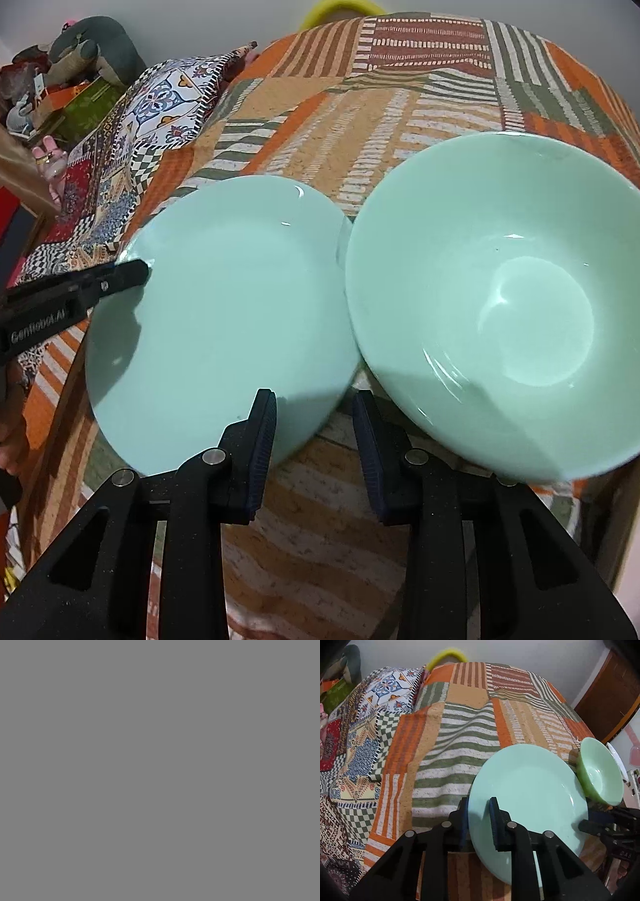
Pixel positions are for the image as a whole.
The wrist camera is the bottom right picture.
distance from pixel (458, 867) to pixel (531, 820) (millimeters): 94
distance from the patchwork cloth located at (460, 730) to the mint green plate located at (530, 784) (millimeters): 142
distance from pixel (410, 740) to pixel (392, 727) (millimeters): 73
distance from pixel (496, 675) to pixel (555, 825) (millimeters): 490
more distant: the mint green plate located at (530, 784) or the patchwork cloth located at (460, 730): patchwork cloth
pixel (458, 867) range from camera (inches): 3.5
